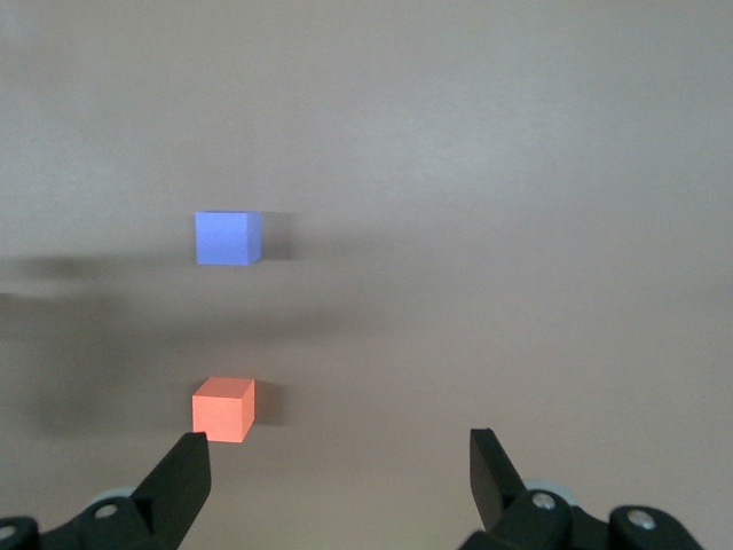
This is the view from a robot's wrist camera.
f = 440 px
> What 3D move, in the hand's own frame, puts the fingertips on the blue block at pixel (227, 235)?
Left 0.148 m / up 0.067 m / forward 0.352 m
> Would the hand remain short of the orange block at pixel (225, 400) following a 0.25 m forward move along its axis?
Yes
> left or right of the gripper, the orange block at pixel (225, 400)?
Left
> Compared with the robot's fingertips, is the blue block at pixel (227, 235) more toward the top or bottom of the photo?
Top
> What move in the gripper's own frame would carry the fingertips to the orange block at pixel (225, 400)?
Left 0.165 m / down 0.137 m / forward 0.372 m
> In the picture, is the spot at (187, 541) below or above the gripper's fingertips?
Below
